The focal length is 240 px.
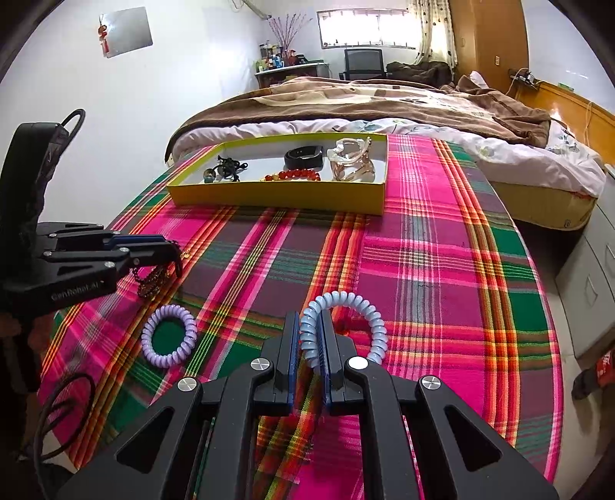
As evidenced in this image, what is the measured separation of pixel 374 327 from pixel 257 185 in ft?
0.574

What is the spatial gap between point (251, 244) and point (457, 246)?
0.605 ft

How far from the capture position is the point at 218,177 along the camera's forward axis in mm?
330

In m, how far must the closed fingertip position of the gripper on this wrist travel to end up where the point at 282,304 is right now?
0.038

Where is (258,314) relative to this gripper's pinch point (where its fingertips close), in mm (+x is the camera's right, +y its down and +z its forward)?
(-34, 2, 30)

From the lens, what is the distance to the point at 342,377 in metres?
0.070

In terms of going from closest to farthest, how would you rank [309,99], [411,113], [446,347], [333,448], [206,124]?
[333,448] → [446,347] → [411,113] → [206,124] → [309,99]

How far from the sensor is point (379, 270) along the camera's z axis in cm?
17.1

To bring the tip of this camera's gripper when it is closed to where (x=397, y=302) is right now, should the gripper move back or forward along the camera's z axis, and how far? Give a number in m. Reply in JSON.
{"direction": "forward", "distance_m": 0.019}

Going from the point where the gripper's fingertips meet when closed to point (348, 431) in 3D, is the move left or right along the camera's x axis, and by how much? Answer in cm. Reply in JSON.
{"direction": "right", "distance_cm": 2.1}

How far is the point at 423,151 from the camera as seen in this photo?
312 millimetres

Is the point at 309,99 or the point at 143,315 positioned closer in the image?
the point at 143,315

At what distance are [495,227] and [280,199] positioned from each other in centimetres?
22.7

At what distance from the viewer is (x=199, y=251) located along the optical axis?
21.7 cm

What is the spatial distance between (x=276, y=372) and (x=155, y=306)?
160mm

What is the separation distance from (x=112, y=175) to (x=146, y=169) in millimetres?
275

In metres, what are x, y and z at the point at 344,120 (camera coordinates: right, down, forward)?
(0.121, -0.428, 0.638)

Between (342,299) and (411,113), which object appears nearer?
(342,299)

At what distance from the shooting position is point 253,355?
0.138 m

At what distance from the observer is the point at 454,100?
971mm

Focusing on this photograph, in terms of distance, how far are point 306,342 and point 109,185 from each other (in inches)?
59.78

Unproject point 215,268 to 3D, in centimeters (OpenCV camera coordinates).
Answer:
(-8.0, 0.9, 19.7)

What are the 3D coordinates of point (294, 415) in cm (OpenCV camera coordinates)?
(-0.6, 8.5, 10.8)

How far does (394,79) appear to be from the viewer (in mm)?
1739

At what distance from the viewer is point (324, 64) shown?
1980mm

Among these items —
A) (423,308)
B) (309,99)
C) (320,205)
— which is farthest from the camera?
(309,99)
